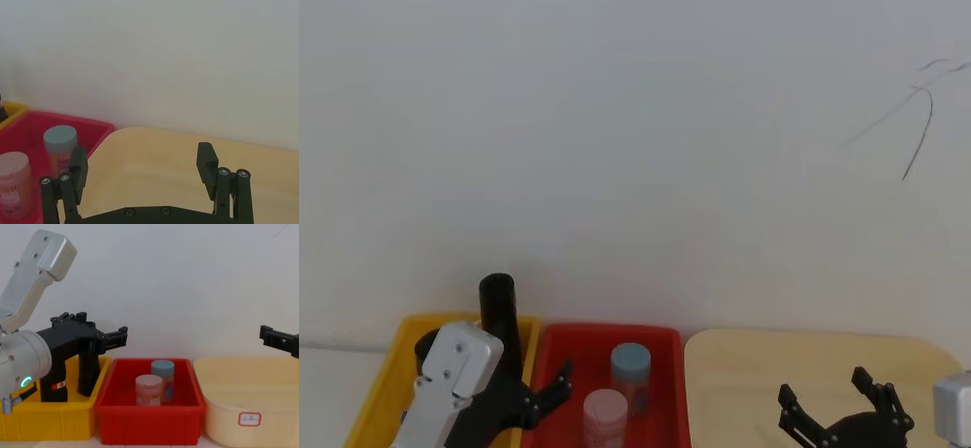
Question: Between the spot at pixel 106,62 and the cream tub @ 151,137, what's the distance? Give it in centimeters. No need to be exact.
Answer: Best guess: 14 centimetres.

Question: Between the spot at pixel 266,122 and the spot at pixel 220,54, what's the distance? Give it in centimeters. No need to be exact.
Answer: Best guess: 12 centimetres.

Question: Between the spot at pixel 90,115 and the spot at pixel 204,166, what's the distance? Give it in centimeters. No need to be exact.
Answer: Best guess: 34 centimetres.

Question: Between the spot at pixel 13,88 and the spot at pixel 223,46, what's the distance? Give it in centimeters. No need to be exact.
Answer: Best guess: 39 centimetres.

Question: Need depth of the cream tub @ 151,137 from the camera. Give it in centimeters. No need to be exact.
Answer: About 43 centimetres from the camera.

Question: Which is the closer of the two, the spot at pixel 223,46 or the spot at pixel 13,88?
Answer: Looks like the spot at pixel 223,46.

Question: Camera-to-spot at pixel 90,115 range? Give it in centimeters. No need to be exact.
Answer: Estimated at 47 centimetres.

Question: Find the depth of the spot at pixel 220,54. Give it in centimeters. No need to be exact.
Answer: Estimated at 35 centimetres.

